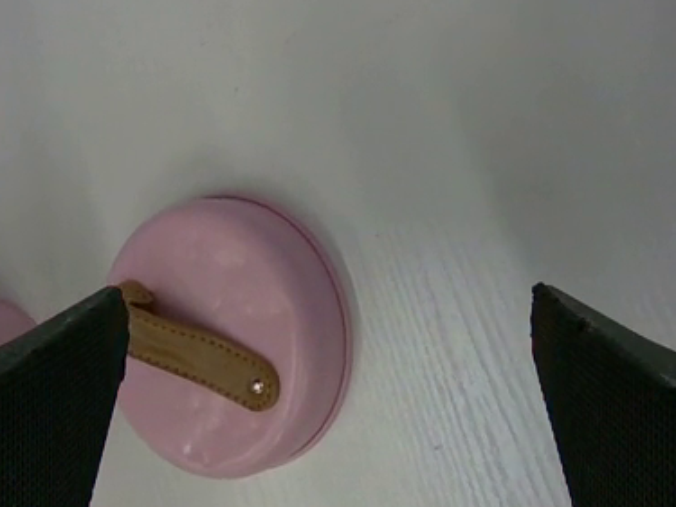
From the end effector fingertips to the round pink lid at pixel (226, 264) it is eleven centimetres.
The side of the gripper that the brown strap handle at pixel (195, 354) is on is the left.
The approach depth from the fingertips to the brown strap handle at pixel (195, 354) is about four centimetres.
